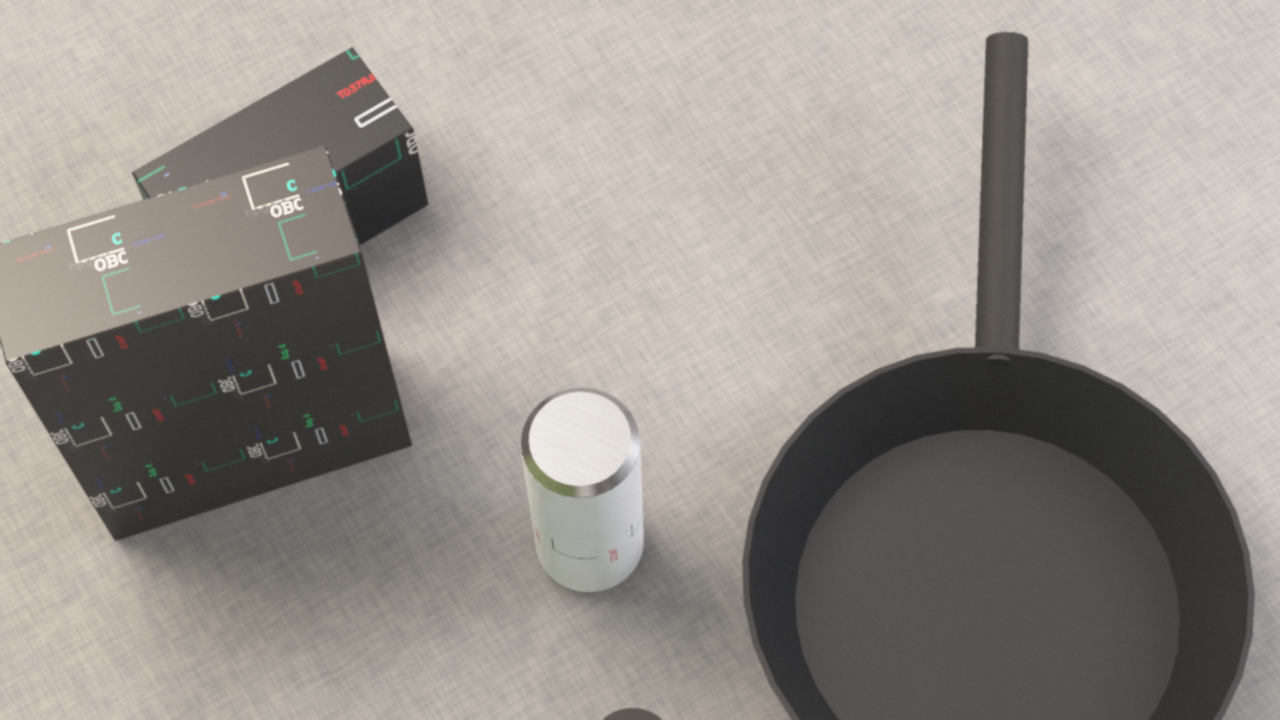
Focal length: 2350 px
The Euclidean distance from the box at column 203, row 343 to the can at column 584, row 488 measures 0.177 m.
The real width of the can at column 584, row 488 is roughly 0.051 m.
